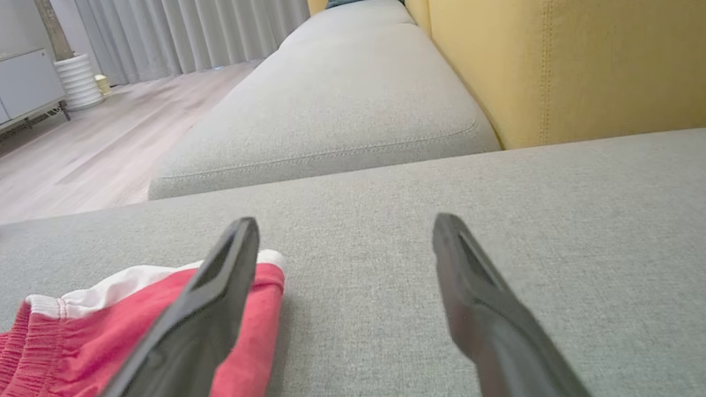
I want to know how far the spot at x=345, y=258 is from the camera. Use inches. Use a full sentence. The camera sees the spot at x=345, y=258 at a depth of 11.8 in.
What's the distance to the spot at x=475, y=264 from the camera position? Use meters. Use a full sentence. The estimated depth of the spot at x=475, y=264 from the camera is 0.092 m.
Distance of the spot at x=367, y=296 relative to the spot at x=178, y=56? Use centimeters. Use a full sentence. Between the spot at x=178, y=56 and the spot at x=367, y=296, the distance is 401.1 cm.
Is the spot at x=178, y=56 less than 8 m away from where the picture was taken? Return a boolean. True
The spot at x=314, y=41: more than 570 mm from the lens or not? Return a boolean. True
